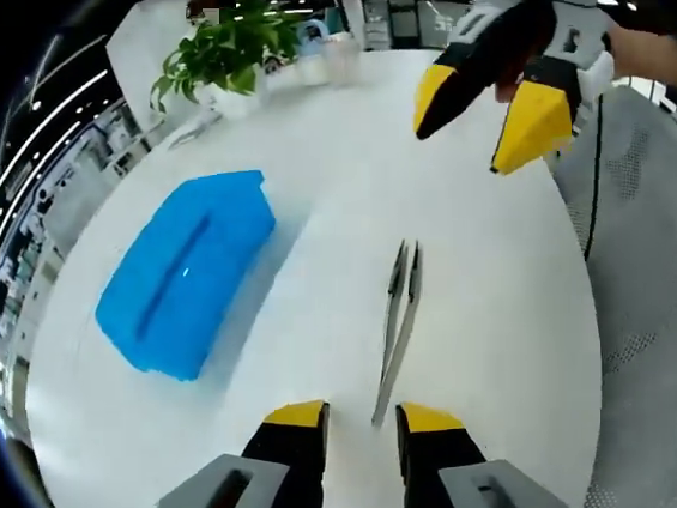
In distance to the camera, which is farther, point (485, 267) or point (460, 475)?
point (485, 267)

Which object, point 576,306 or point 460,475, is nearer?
point 460,475

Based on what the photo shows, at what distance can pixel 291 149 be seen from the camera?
329mm

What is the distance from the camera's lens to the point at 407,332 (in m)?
0.140

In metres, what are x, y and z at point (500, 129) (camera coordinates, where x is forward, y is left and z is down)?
(0.282, -0.227, -0.190)

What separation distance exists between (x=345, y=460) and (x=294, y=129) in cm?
42.8

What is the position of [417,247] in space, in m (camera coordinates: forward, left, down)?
(0.172, -0.055, -0.005)

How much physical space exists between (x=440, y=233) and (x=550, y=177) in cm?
17.5

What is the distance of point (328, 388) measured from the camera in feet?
0.425

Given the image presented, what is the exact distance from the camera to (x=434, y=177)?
0.227 m

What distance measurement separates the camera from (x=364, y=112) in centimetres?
37.7

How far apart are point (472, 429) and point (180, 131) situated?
109.9 cm

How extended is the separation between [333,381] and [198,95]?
0.717 meters

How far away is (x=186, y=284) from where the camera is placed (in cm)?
20.6

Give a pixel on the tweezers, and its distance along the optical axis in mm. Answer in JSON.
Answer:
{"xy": [405, 321], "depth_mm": 145}

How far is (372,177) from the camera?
9.60 inches

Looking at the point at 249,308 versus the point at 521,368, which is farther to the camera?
the point at 249,308

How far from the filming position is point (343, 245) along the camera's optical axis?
7.66 inches
